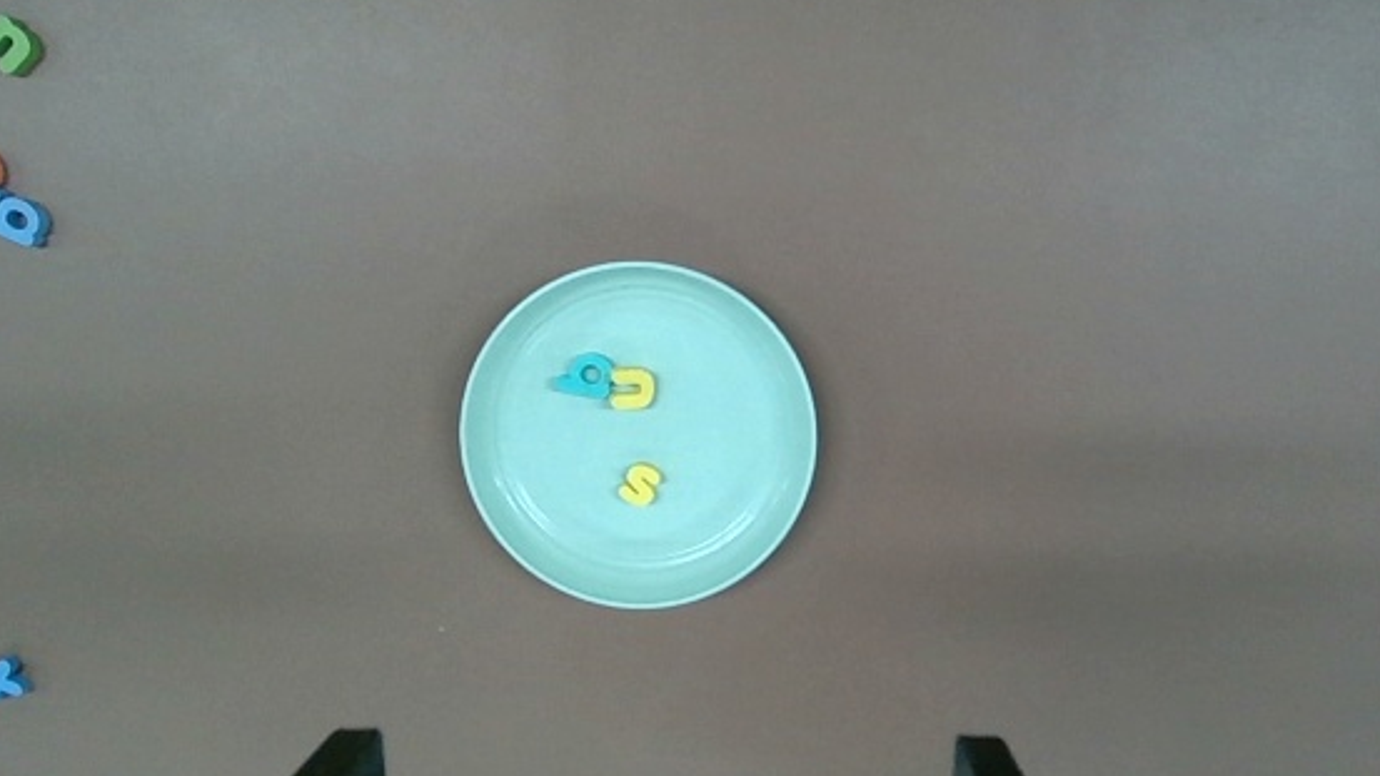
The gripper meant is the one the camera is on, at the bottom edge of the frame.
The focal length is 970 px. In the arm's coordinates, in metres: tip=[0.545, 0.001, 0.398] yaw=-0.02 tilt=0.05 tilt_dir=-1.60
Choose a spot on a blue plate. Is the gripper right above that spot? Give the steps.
Blue plate: pixel (727, 437)
Spot straight below the gripper: (716, 393)
Gap right in the image ≈ 0.006 m
Gap up in the image ≈ -0.026 m
Image right, in the arm's axes = (cos(yaw), sin(yaw)) = (cos(-0.02), sin(-0.02)) = (1.000, -0.020)
Image up, in the arm's axes = (-sin(yaw), cos(yaw)) = (0.020, 1.000)
Move = gap right × image right + gap up × image up = 0.006 × (1.000, -0.020) + (-0.026) × (0.020, 1.000) = (0.005, -0.026) m
Goal = tip + move = (0.545, 0.001) + (0.005, -0.026) = (0.550, -0.025) m
Length of the move = √(0.005² + (-0.026)²) = 0.026 m
Lined up (within 0.02 m)? 0.026 ≥ 0.02, so no
